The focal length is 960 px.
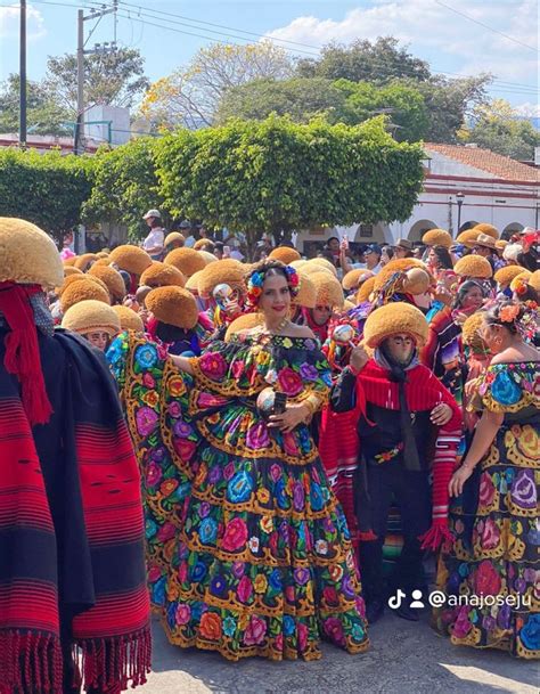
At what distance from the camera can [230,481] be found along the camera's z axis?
182 inches

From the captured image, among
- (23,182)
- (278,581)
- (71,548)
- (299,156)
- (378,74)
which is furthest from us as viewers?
(378,74)

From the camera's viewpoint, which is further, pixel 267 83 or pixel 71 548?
pixel 267 83

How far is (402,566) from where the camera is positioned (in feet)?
17.3

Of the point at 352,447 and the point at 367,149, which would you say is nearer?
the point at 352,447

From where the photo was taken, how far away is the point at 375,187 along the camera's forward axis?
21609 mm

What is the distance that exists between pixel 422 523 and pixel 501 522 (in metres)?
0.47

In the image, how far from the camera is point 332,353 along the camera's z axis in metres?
5.29

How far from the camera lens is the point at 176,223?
22.1 m

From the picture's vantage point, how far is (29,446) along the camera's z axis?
2.64 meters

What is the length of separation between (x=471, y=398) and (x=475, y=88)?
59.8 m

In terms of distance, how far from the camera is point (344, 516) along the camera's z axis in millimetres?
4906

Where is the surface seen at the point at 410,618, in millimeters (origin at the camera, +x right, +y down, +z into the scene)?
(761, 1467, 5199)

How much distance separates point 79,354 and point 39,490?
436mm

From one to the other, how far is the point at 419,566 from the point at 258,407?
1422mm

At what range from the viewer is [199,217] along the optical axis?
67.1ft

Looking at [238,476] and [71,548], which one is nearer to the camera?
[71,548]

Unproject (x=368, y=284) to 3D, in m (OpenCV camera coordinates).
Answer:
(0.69, -0.44, 6.77)

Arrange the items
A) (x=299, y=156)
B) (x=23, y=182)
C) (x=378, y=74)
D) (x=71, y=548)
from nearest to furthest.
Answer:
(x=71, y=548)
(x=299, y=156)
(x=23, y=182)
(x=378, y=74)

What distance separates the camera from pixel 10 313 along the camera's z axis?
271 cm

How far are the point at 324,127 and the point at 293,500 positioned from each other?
1727 cm

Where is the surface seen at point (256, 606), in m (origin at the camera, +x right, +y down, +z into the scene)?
(-0.06, 1.23, 4.54)

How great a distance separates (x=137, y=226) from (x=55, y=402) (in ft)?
66.5
